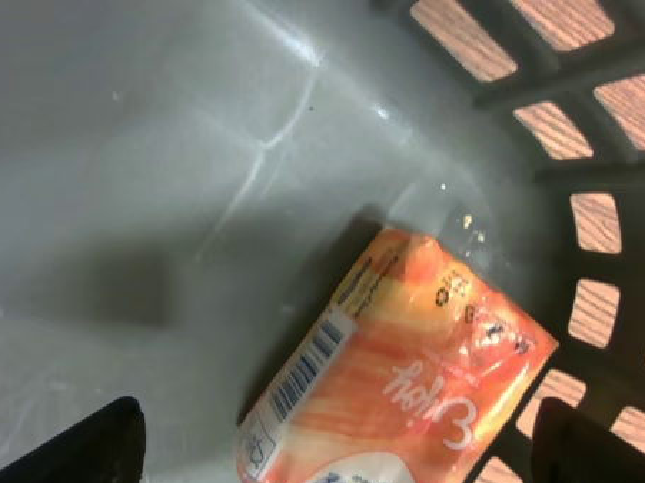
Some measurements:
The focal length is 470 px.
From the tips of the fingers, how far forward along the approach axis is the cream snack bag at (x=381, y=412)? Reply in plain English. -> Along the tool axis, the cream snack bag at (x=381, y=412) sits beyond the tool tip by 0.022 metres.
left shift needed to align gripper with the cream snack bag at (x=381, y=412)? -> No.
